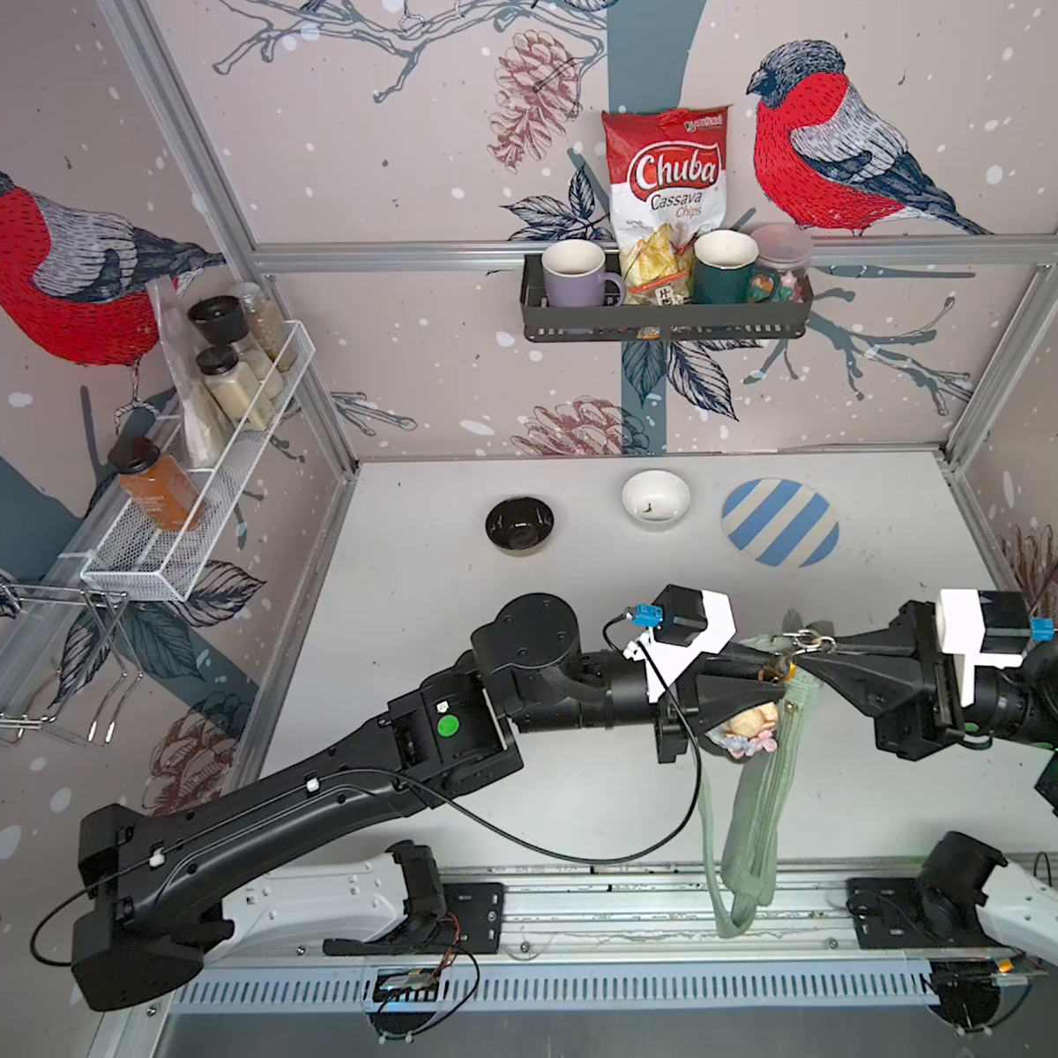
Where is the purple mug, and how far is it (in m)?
(575, 276), 0.821 m
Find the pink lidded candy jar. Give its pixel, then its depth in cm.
(785, 246), 86.2 cm
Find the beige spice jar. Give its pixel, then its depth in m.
(232, 386), 0.770 m
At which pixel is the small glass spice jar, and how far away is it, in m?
(264, 321), 0.854 m
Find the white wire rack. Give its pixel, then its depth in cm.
(181, 527), 66.3 cm
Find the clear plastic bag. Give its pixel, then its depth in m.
(206, 437), 0.717 m
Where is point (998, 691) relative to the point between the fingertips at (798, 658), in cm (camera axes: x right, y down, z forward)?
13.5, 1.9, -1.9
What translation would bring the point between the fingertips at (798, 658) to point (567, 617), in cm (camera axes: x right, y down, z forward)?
-16.5, -3.6, -3.9
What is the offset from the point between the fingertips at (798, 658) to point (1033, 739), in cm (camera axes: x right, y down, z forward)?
16.5, 5.5, -1.1
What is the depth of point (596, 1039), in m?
0.681
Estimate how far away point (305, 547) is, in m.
1.153
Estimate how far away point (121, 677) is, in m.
0.661
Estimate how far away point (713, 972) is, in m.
0.718
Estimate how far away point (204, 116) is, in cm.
81.6
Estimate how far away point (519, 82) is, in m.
0.810
